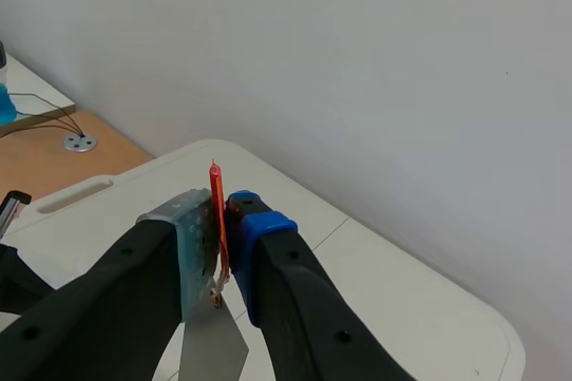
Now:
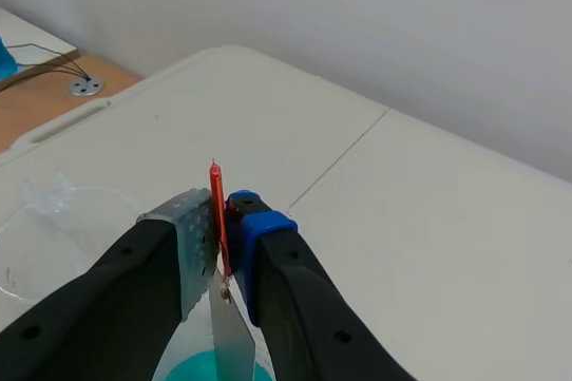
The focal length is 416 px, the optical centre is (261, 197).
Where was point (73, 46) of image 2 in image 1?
[71, 101]
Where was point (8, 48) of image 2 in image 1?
[11, 95]
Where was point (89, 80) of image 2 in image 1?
[83, 137]
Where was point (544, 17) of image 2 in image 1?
[474, 166]
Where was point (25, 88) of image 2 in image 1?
[21, 136]
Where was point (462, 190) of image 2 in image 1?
[401, 297]
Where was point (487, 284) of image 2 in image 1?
out of view
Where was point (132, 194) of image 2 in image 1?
hidden
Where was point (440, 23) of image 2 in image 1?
[397, 153]
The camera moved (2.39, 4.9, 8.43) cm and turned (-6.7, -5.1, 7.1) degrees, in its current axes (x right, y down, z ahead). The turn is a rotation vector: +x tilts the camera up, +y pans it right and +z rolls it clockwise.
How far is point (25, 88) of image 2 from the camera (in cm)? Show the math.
In image 1: (21, 136)
Lens distortion: small
Corrected for the turn = (21, 136) rotated by (6.7, 5.1, -7.1) degrees = (56, 117)
Shift in x = 56 - 25 = 31 px
Pixels from centre = 56 - 261 = -205 px
Depth = (focal length * move right - pixels from centre * move ahead) / shift = (416 * 2.39 - (-205) * 8.43) / 31 = (994.24 - (-1728.15)) / 31 = 2722.39 / 31 = 87.8 cm
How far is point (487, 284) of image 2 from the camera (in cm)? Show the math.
In image 1: out of view, so can't triangulate
Depth by eye: about 35.9 cm
